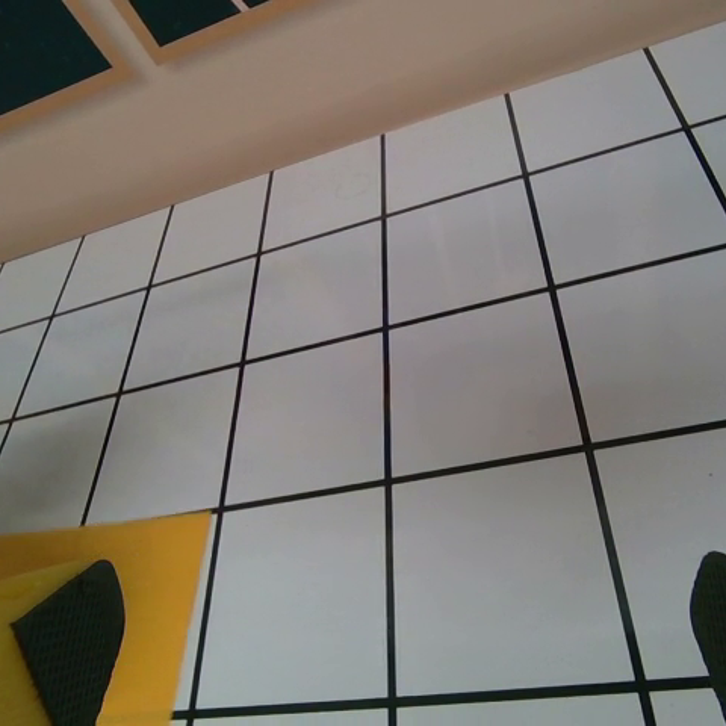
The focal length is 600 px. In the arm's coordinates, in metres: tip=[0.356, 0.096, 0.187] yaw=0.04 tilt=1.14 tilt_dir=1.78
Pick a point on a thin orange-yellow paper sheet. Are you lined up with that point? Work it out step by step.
Thin orange-yellow paper sheet: pixel (153, 552)
Spot straight below the gripper: (565, 723)
Gap right in the picture ≈ -0.210 m
Gap up in the picture ≈ 0.091 m
Picture right, in the arm's axes = (cos(yaw), sin(yaw)) = (cos(0.04), sin(0.04)) = (0.999, 0.040)
Picture up, in the arm's axes = (-sin(yaw), cos(yaw)) = (-0.040, 0.999)
Move = gap right × picture right + gap up × picture up = -0.210 × (0.999, 0.040) + 0.091 × (-0.040, 0.999) = (-0.213, 0.083) m
Goal = tip + move = (0.356, 0.096) + (-0.213, 0.083) = (0.143, 0.179) m
Length of the move = √((-0.213)² + 0.083²) = 0.229 m
Lined up (within 0.02 m)? 0.229 ≥ 0.02, so no
